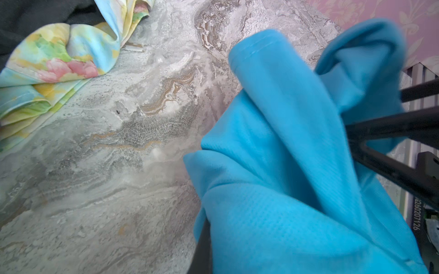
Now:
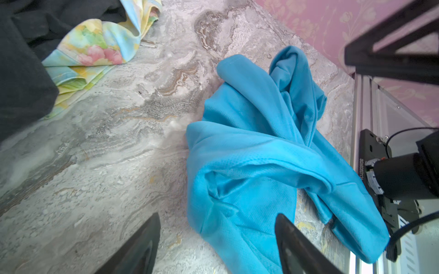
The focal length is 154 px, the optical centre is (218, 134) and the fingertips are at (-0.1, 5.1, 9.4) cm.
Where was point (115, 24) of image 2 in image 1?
[90, 26]
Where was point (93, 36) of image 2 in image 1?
[51, 47]
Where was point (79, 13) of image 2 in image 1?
[40, 18]
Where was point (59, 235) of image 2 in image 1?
out of view
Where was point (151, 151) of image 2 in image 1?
[125, 190]
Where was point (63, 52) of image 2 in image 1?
[15, 71]
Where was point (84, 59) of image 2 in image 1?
[46, 76]
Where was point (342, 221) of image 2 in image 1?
out of view
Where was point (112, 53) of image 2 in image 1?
[81, 65]
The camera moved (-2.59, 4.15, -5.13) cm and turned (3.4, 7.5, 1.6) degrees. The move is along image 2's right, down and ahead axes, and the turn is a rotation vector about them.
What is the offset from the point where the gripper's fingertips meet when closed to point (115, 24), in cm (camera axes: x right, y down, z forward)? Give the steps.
Match in image 1: (90, 26)
Lens distortion: small
Corrected for the turn = (90, 26) rotated by (-3.4, -7.5, -1.6) degrees = (55, 30)
Parallax in x = 55 - 115 = -60 px
Pixels from centre = 55 - 218 = -163 px
Depth = (focal length * move right - pixels from centre * move ahead) / parallax = (154 * (-2.59) - (-163) * (-5.13)) / (-60) = (-398.86 - 836.19) / (-60) = -1235.05 / (-60) = 20.6 cm
Right of the camera ~ -13.7 cm
Down from the camera ~ -13.8 cm
From the fingertips = (right, down, depth) - fingertips = (-13.7, -13.8, 20.6) - (-0.1, 5.1, 9.4) = (-13.6, -18.9, 11.2) cm
Between the fingers? no
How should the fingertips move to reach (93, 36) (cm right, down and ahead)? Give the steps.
Match in image 1: (51, 47)
Lens distortion: small
Corrected for the turn = (51, 47) rotated by (-3.4, -7.5, -1.6) degrees = (4, 51)
Parallax in x = 4 - 93 = -89 px
Pixels from centre = 4 - 218 = -214 px
Depth = (focal length * move right - pixels from centre * move ahead) / parallax = (154 * (-2.59) - (-214) * (-5.13)) / (-89) = (-398.86 - 1097.82) / (-89) = -1496.68 / (-89) = 16.8 cm
Right of the camera ~ -13.6 cm
Down from the camera ~ -10.0 cm
From the fingertips = (right, down, depth) - fingertips = (-13.6, -10.0, 16.8) - (-0.1, 5.1, 9.4) = (-13.5, -15.1, 7.4) cm
Between the fingers? no
